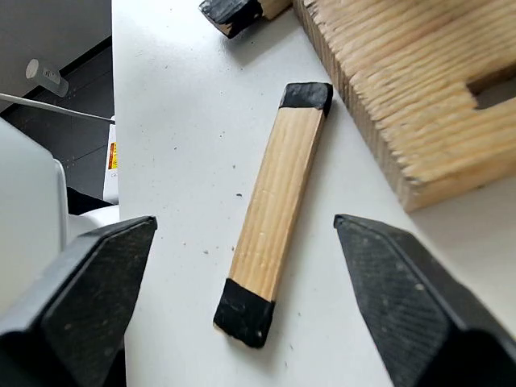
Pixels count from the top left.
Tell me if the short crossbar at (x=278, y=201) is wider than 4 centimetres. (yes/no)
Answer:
No.
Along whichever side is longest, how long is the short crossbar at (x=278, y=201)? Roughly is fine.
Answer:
Around 14 centimetres.
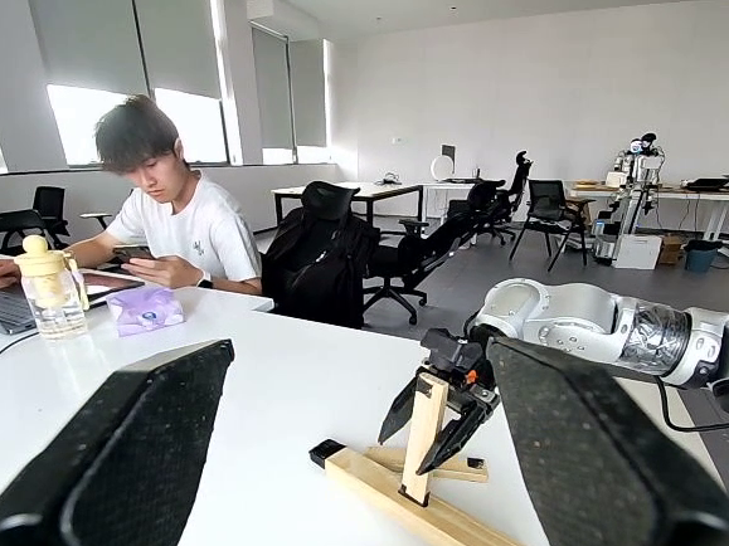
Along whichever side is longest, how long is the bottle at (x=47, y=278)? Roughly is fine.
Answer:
Around 18 centimetres.
